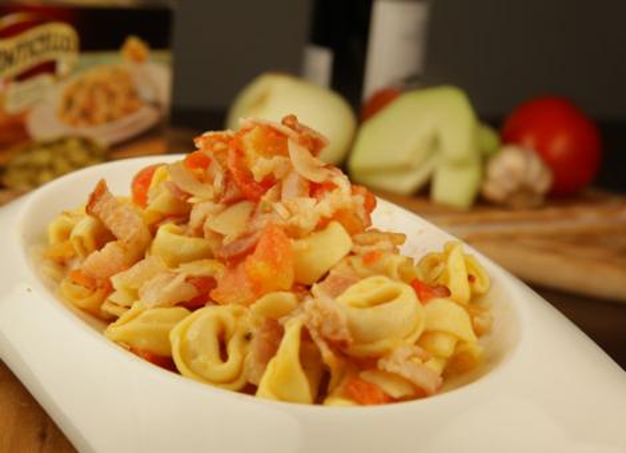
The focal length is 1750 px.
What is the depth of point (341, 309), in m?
0.581
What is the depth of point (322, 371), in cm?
59.2
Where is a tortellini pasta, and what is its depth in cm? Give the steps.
Location: (213, 345)
Endpoints: (208, 383), (219, 307)
Apparent size = sqrt((219 - 208)^2 + (383 - 307)^2) = 77 px
Actual size ≈ 2.6 cm
Distance = focal length * actual size / apparent size = 1750 * 2.6 / 77 = 59.1 cm
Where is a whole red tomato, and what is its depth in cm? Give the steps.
Location: (557, 140)
Endpoints: (522, 104), (593, 177)
Apparent size = sqrt((593 - 522)^2 + (177 - 104)^2) = 102 px
Actual size ≈ 6.9 cm
Distance = focal length * actual size / apparent size = 1750 * 6.9 / 102 = 118.4 cm
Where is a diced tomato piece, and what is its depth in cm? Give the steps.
Location: (272, 261)
Endpoints: (271, 291), (273, 225)
Apparent size = sqrt((273 - 271)^2 + (291 - 225)^2) = 66 px
Actual size ≈ 2.3 cm
Distance = focal length * actual size / apparent size = 1750 * 2.3 / 66 = 61.0 cm
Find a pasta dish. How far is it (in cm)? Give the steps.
Location: (269, 276)
Endpoints: (53, 220), (485, 332)
Apparent size = sqrt((485 - 53)^2 + (332 - 220)^2) = 446 px
Actual size ≈ 15.9 cm
Distance = focal length * actual size / apparent size = 1750 * 15.9 / 446 = 62.4 cm
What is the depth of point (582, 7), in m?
1.631
